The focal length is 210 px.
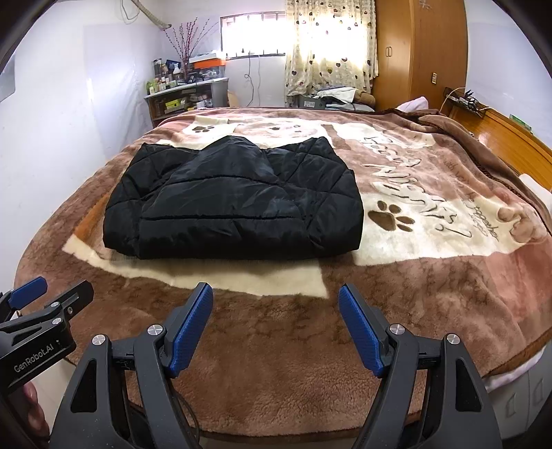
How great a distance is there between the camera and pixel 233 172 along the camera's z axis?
1.047 ft

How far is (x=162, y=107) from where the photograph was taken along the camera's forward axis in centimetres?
161.8

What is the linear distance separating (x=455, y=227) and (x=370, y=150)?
47.0 cm

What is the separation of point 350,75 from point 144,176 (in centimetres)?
217.6

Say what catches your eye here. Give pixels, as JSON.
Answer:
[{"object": "wooden headboard", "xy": [510, 138]}]

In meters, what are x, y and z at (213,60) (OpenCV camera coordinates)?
(-0.580, -1.630, 1.475)

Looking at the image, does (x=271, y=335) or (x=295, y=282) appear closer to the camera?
(x=271, y=335)

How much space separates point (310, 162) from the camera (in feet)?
1.16

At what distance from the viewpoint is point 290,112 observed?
1161mm

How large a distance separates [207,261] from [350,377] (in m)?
0.26

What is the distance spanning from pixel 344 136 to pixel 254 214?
2.564 feet

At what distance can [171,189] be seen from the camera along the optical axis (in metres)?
0.30

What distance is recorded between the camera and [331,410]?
181 mm

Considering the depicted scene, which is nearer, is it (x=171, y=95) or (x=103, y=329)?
(x=103, y=329)

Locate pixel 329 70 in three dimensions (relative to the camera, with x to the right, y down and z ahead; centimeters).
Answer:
(55.0, -159.7, 160.3)

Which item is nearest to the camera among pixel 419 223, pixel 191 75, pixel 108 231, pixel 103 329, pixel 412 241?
pixel 103 329

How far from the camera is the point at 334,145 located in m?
0.77

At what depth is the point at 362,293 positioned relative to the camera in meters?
0.28
